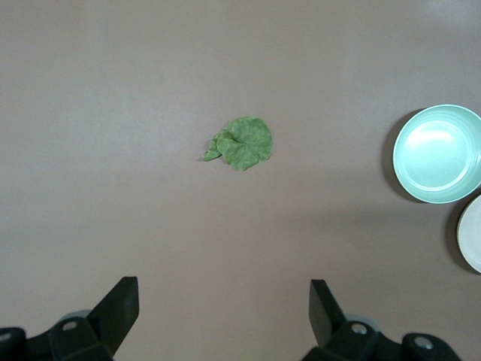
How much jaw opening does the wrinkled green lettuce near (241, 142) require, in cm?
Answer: 12.0
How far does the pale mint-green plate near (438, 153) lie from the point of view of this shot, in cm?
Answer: 60.0
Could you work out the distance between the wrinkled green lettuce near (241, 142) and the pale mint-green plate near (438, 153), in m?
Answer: 0.410
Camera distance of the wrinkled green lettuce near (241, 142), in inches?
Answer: 23.7
